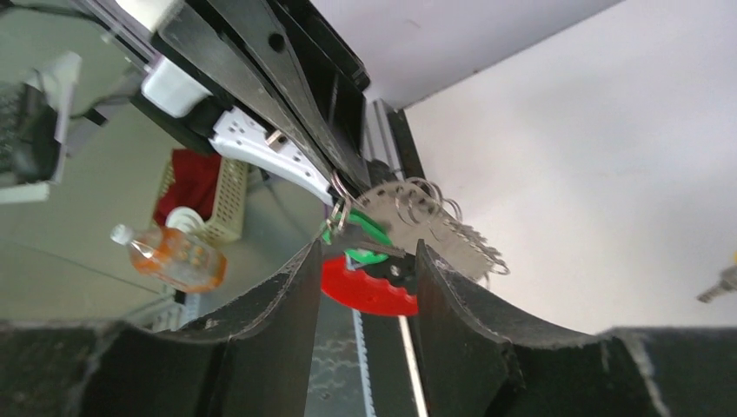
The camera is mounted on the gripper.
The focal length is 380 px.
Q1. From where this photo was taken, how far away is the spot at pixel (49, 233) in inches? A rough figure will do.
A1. 51 inches

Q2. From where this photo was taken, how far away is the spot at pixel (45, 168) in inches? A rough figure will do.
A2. 18 inches

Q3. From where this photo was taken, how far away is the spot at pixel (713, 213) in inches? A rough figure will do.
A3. 17 inches

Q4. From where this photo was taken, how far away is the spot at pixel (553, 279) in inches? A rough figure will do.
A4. 18 inches

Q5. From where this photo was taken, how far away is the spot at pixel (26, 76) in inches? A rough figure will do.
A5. 21 inches

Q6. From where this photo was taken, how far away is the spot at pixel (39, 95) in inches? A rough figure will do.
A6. 20 inches

